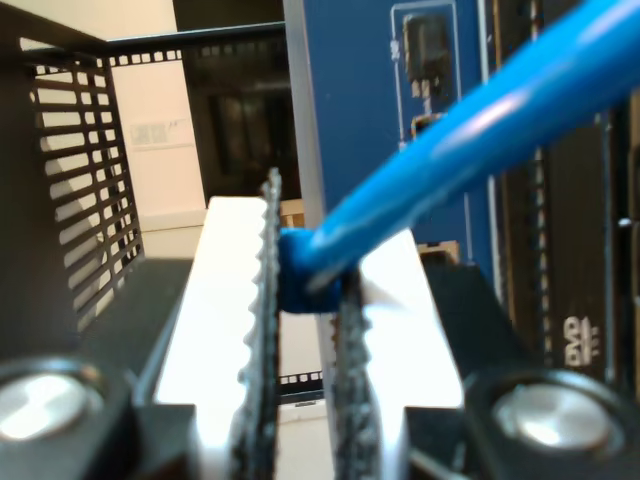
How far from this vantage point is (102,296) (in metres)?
0.445

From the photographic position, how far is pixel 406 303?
0.084m

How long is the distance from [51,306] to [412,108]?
279 mm

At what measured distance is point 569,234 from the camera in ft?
0.512

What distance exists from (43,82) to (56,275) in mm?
128

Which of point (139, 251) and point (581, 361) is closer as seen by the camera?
point (581, 361)

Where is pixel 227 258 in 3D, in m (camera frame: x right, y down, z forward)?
(-0.015, 0.003, 0.092)

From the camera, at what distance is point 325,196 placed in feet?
0.531

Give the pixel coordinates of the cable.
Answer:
[480,131]

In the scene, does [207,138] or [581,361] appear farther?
[207,138]

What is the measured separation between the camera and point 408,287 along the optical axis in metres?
0.088

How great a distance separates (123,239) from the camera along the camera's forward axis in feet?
1.711

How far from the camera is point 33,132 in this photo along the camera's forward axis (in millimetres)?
369

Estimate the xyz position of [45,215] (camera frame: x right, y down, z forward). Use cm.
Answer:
(-16.8, -1.3, 36.7)

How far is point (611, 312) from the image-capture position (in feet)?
0.515

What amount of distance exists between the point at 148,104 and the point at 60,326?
9.329 ft

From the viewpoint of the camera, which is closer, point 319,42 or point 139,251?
point 319,42

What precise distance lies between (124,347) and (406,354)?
0.034 m
